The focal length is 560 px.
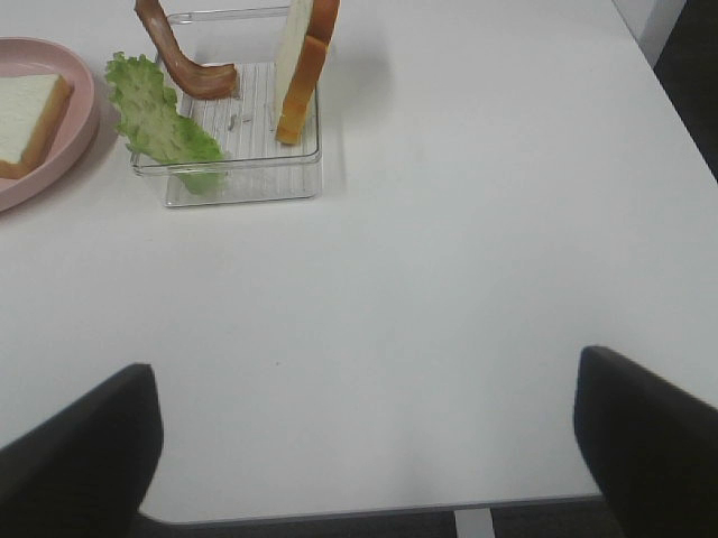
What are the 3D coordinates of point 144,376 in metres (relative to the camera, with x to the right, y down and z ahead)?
(-0.042, 0.025, 0.111)

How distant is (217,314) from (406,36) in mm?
328

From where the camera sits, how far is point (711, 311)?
36.0 cm

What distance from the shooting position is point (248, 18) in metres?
0.552

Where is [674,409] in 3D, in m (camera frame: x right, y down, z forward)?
(0.050, 0.025, 0.090)

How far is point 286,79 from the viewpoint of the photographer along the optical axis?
43.2cm

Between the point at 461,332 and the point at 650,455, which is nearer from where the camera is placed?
the point at 650,455

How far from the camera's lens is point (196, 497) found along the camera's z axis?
305mm

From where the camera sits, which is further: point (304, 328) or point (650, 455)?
point (304, 328)

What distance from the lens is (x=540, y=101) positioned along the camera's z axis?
1.569 feet

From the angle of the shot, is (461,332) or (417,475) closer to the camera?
(417,475)

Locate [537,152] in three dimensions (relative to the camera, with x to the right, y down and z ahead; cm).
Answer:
(14.1, -7.5, 44.4)

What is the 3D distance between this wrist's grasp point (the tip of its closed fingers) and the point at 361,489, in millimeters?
208

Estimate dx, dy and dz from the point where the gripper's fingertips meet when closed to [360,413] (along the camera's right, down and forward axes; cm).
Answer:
(0.1, 6.5, 20.7)

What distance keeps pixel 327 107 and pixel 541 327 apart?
0.845ft

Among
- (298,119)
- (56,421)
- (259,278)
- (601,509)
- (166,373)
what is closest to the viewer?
(56,421)

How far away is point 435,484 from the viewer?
304 mm

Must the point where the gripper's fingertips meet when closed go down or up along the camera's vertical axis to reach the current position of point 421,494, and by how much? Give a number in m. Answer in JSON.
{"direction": "down", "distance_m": 0.100}

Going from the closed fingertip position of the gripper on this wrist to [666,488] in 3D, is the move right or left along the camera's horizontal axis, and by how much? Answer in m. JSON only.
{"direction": "right", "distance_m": 0.049}

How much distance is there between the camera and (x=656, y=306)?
0.362 meters

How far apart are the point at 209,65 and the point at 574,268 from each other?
365mm

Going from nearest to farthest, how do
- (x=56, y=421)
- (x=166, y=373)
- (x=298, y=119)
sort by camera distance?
(x=56, y=421) < (x=166, y=373) < (x=298, y=119)

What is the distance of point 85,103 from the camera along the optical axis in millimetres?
469

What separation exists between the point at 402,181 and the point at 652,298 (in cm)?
18.9

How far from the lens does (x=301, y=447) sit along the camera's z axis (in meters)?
0.318

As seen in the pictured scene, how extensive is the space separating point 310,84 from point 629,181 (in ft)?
0.817

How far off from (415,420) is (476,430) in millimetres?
34
